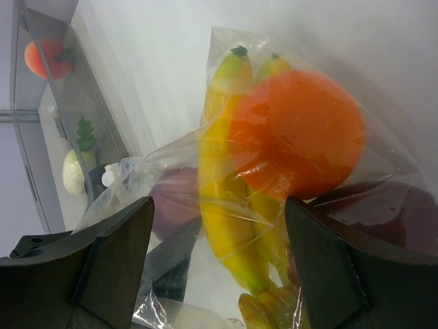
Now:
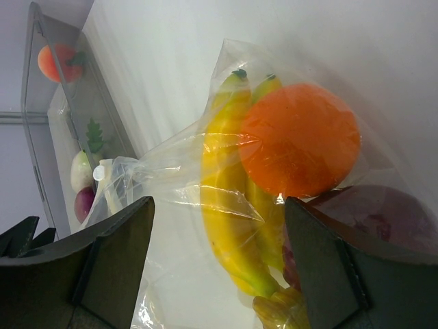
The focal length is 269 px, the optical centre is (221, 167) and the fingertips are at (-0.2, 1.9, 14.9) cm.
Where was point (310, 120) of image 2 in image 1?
[307, 115]
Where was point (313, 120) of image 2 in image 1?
[311, 114]
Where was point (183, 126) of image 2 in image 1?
[175, 120]
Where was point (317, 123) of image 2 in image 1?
[315, 118]
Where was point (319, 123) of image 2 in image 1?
[318, 117]
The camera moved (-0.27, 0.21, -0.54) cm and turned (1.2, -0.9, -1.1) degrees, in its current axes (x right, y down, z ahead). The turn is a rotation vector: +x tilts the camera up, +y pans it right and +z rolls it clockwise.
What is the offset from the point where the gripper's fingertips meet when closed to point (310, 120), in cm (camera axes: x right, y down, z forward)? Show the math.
Same point in image 1: (307, 115)
Lens distortion: small
Without the rotation = (307, 115) rotated by (-1.2, 0.9, 1.1) degrees = (312, 122)
Parallax in x = 312 − 310 = 2 px, too small to triangulate
Depth by eye ≈ 14.5 cm
Right of the camera = (x − centre x) × depth ÷ focal length = (310 − 221) × 14.5 ÷ 269 = 4.8 cm
Down from the camera = (y − centre y) × depth ÷ focal length = (120 − 167) × 14.5 ÷ 269 = -2.5 cm
From the fingertips = (right, down, depth) − fingertips = (4.8, -2.5, 14.5) − (-0.2, 1.9, 14.9) = (5.0, -4.4, -0.4) cm
Between the fingers? no
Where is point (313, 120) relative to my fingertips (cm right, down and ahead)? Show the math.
Same point in image 1: (311, 114)
Lens distortion: small
Without the rotation = (311, 114) rotated by (-1.2, 0.9, 1.1) degrees = (316, 121)
Parallax in x = 316 − 313 = 3 px, too small to triangulate
Depth by eye ≈ 14.5 cm
Right of the camera = (x − centre x) × depth ÷ focal length = (313 − 221) × 14.5 ÷ 269 = 5.0 cm
Down from the camera = (y − centre y) × depth ÷ focal length = (120 − 167) × 14.5 ÷ 269 = -2.5 cm
From the fingertips = (right, down, depth) − fingertips = (5.0, -2.5, 14.5) − (-0.2, 1.9, 14.9) = (5.2, -4.4, -0.4) cm
Between the fingers? no
